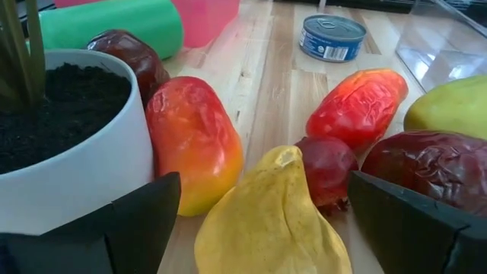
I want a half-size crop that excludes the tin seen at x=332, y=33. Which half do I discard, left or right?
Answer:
right
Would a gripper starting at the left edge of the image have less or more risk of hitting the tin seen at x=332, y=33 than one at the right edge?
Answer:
less
